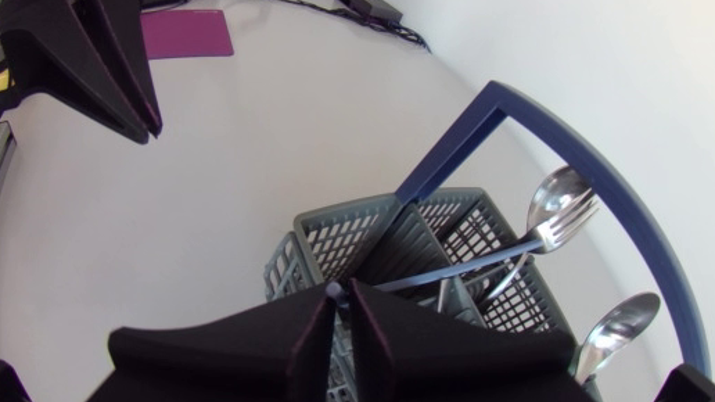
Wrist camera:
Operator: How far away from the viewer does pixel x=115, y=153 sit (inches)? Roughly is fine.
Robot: Pixel x=115, y=153 has a depth from the camera of 10 inches.
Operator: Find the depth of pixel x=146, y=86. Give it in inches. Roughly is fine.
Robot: Pixel x=146, y=86 has a depth from the camera of 4 inches.
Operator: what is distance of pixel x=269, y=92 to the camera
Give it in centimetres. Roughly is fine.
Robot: The range from the camera to pixel x=269, y=92 is 41 centimetres.
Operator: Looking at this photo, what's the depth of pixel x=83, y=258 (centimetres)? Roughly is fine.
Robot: Along the camera's viewing axis, pixel x=83, y=258 is 18 centimetres out.
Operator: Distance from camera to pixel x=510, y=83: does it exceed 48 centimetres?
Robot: Yes.
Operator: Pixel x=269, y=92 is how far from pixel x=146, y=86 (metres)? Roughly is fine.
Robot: Straight-line distance, pixel x=146, y=86 to pixel x=269, y=92: 0.34 metres.
